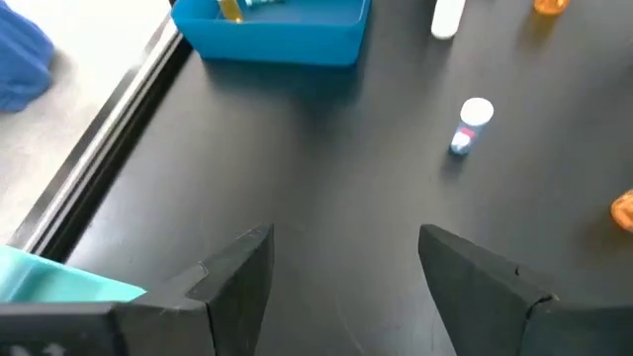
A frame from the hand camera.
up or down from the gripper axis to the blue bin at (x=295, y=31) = Up
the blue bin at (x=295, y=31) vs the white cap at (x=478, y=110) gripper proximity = The white cap
